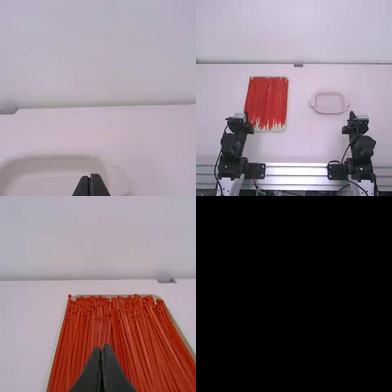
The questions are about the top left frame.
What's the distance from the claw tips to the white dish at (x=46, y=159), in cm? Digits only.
26.9
